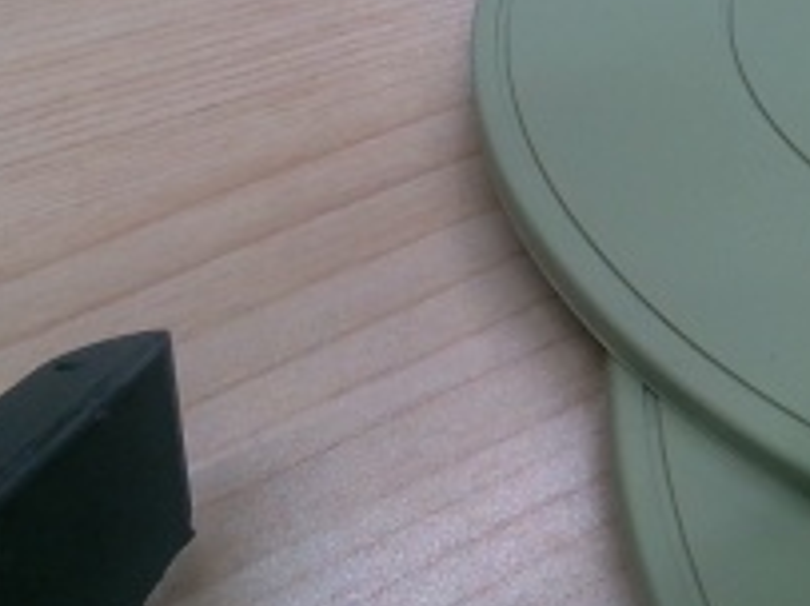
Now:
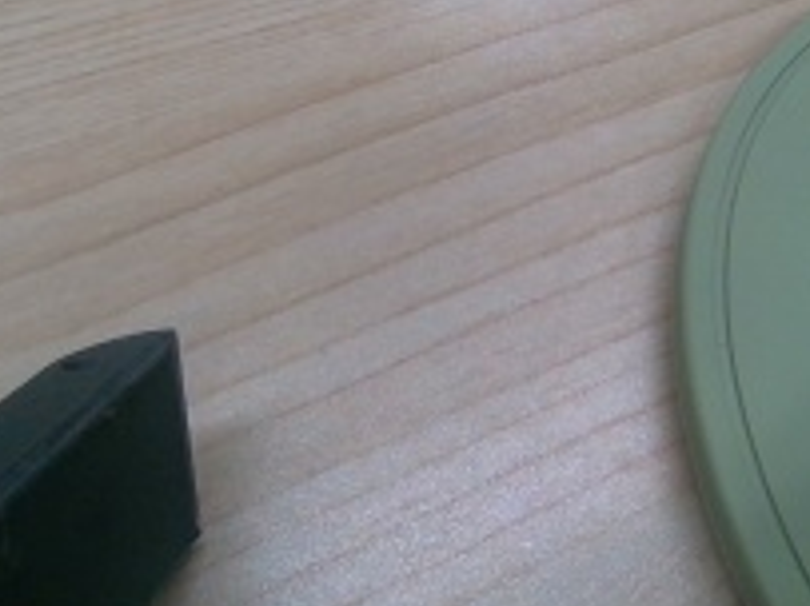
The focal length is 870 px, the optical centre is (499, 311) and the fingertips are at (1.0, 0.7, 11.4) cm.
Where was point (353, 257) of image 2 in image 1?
[289, 338]
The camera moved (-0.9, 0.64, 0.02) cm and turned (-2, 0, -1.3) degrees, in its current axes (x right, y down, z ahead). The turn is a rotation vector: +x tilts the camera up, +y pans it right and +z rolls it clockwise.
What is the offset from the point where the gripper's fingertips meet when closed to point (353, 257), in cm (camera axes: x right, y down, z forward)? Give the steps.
In image 1: (289, 338)
Lens distortion: small
Without the rotation = (289, 338) rotated by (2, 0, 1.3) degrees = (289, 303)
Parallax in x = 289 - 353 = -64 px
Pixels from centre = 289 - 499 = -210 px
Depth = (focal length * move right - pixels from centre * move ahead) / parallax = (870 * (-0.9) - (-210) * 0.02) / (-64) = (-783 - (-4.2)) / (-64) = -778.8 / (-64) = 12.2 cm
Right of the camera = (x - centre x) * depth / focal length = (353 - 499) * 12.2 / 870 = -2.0 cm
Down from the camera = (y - centre y) * depth / focal length = (257 - 311) * 12.2 / 870 = -0.8 cm
From the fingertips = (right, down, depth) - fingertips = (-2.0, -0.8, 12.2) - (1.0, 0.7, 11.4) = (-3.0, -1.5, 0.8) cm
Between the fingers? maybe
